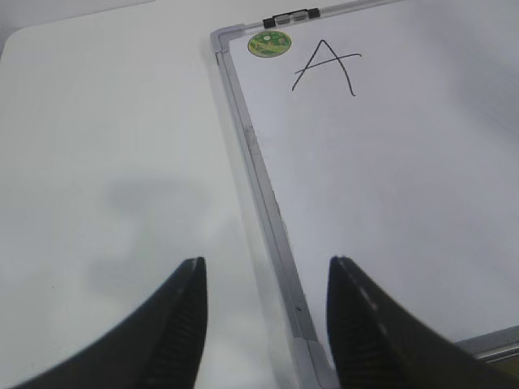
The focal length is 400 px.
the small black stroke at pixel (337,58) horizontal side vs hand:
Right
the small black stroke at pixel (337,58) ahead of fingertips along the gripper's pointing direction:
0.415 m
